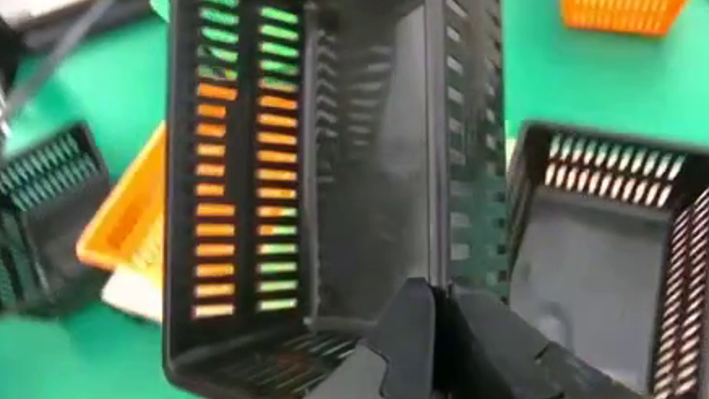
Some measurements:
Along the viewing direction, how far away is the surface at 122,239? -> 35.2cm.
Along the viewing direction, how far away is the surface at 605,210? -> 32.1cm.
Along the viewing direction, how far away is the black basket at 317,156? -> 19.8cm.
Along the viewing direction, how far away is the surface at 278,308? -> 18.7cm.
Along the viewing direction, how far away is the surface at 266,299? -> 18.5cm.
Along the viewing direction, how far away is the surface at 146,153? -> 35.7cm.
